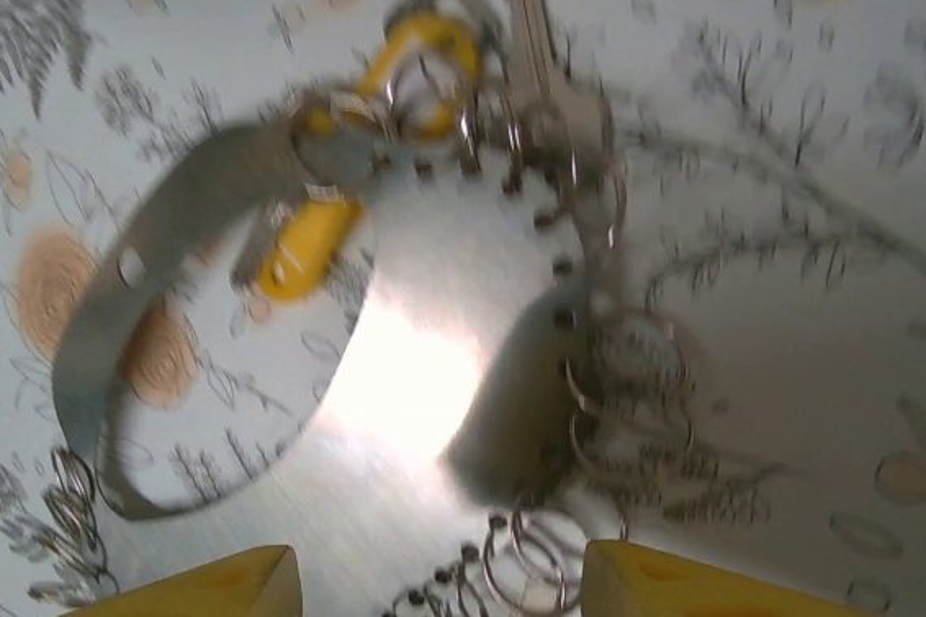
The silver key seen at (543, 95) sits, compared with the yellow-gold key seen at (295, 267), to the right in the photo.
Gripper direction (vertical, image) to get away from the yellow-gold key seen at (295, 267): down.
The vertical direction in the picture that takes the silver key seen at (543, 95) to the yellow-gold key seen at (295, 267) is down.
